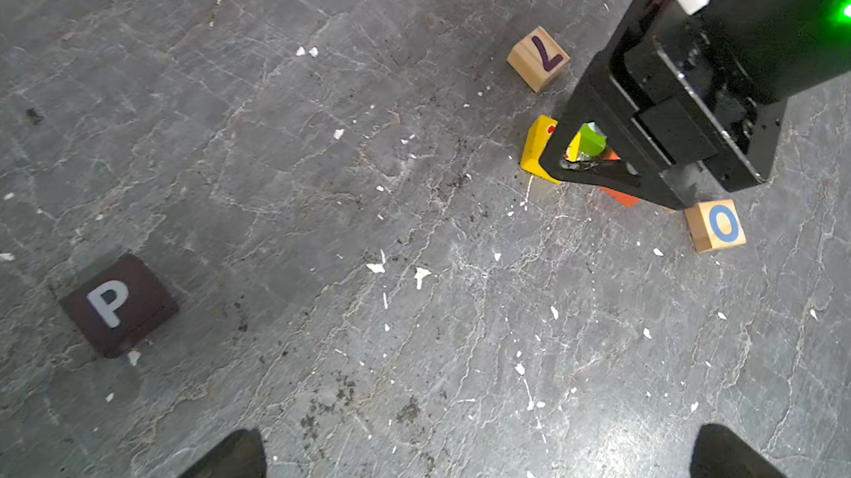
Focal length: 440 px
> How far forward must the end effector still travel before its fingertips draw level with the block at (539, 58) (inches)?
9.6
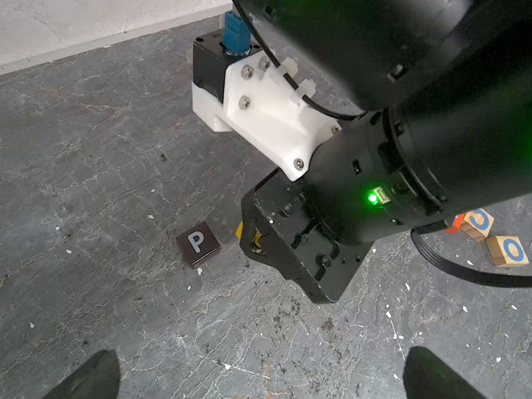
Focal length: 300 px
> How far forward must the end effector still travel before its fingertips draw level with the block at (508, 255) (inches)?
7.8
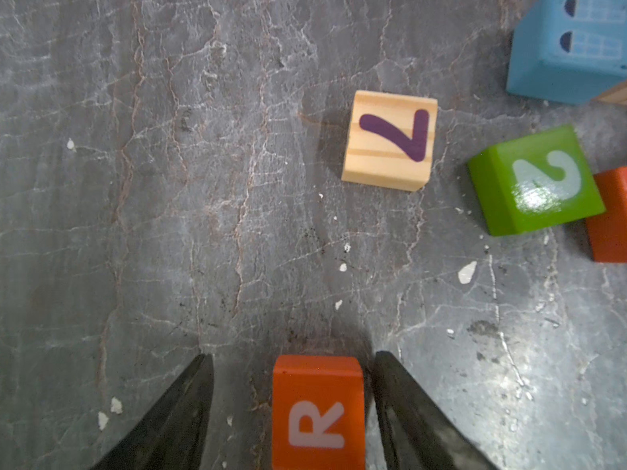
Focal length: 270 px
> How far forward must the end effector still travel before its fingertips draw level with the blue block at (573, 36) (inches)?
1.8
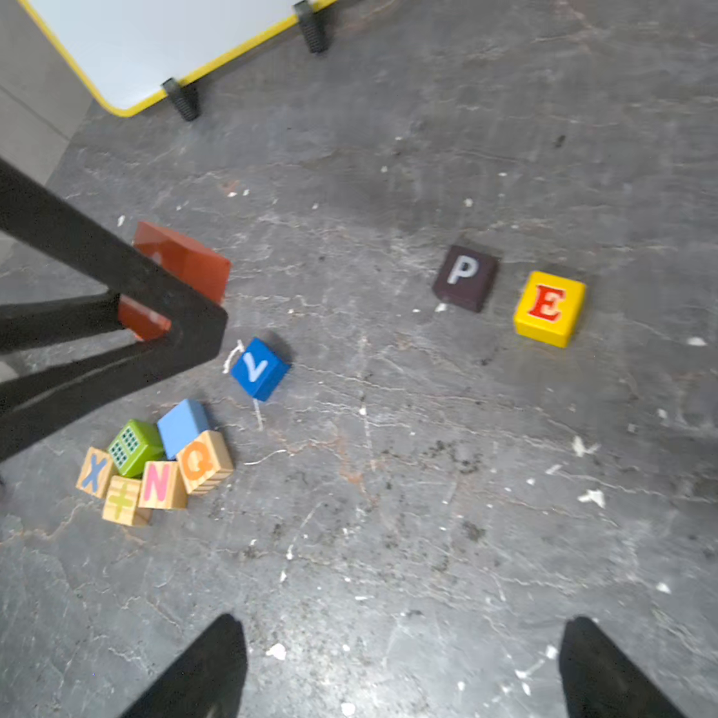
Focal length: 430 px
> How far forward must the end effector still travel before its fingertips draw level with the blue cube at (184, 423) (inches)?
7.7
